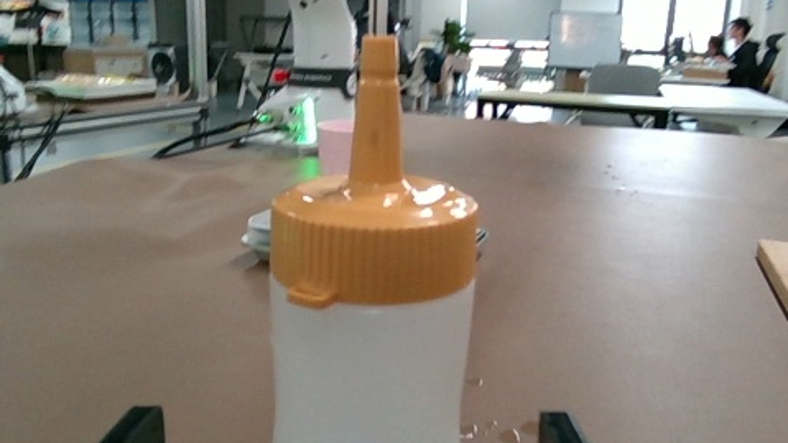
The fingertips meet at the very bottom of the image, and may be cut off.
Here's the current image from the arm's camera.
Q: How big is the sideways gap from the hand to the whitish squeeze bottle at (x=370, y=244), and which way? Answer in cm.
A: Right: 0.5 cm.
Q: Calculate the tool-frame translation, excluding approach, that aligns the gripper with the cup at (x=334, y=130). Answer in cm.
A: Left: 4.2 cm, then up: 6.6 cm.
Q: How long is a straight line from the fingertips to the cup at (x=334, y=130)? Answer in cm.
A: 41.2 cm.
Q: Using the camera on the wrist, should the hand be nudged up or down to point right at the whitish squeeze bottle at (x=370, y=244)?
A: Up.
